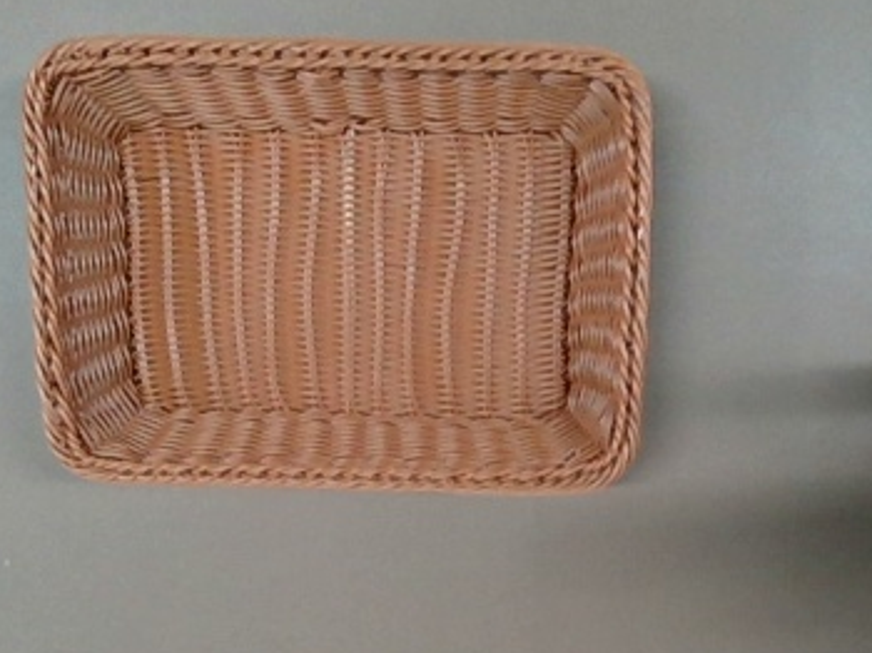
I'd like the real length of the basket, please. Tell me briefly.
Best guess, 345 millimeters.
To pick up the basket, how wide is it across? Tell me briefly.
Something like 244 millimeters.
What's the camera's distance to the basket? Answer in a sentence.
The basket sits about 599 millimeters away.
